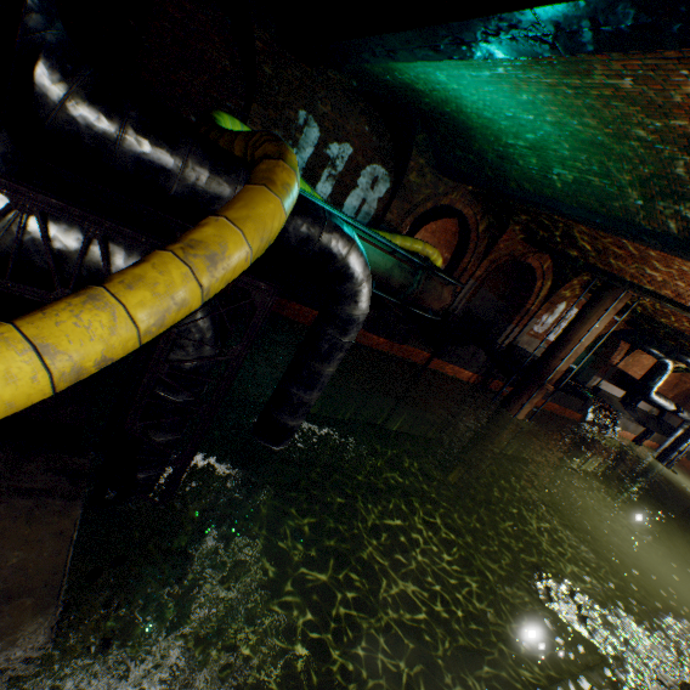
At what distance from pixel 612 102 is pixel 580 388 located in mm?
24082

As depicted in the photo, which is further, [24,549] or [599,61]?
[599,61]

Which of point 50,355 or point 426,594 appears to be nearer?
point 50,355

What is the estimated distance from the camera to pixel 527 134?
696cm

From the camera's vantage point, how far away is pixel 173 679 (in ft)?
19.5

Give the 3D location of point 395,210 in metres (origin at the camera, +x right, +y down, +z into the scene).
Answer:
(1.61, -4.37, 12.92)

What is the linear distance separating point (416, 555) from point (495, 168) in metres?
10.9

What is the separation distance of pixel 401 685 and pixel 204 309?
8.90 meters

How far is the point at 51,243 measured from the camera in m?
2.48

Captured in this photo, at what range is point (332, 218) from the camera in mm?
4440

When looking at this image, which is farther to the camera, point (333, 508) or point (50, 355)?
point (333, 508)

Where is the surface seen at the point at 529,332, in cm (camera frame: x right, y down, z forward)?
(906, -60, 1969)

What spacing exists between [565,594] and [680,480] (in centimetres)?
2377

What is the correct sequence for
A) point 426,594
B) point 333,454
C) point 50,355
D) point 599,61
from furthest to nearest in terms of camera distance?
point 333,454 > point 426,594 > point 599,61 > point 50,355

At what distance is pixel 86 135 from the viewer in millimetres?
3076

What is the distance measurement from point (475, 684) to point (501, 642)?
6.68ft

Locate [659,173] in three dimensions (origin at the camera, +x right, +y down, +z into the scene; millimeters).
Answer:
(4287, -2347, 5589)

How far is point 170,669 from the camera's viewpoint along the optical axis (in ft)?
19.8

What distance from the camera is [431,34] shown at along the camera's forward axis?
4565 millimetres

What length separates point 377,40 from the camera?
5560 millimetres

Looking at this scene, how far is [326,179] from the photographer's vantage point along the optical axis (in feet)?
38.5

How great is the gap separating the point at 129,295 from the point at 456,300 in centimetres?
1537

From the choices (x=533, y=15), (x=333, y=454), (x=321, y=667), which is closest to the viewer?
(x=533, y=15)
